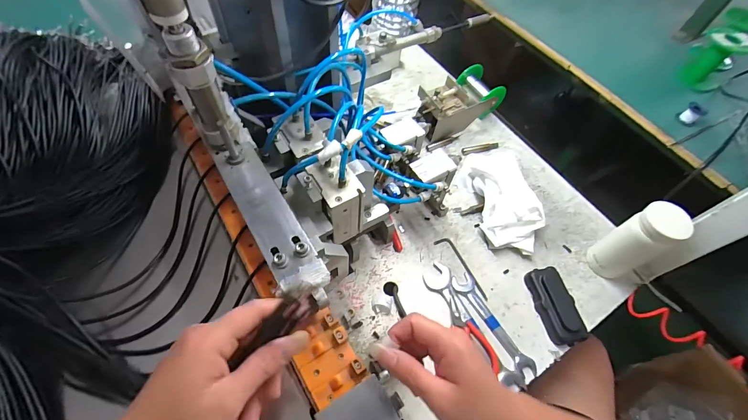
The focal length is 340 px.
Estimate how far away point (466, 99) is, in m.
0.604
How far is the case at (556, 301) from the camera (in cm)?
49.1
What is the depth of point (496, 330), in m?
0.478
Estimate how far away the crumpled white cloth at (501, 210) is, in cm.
56.1
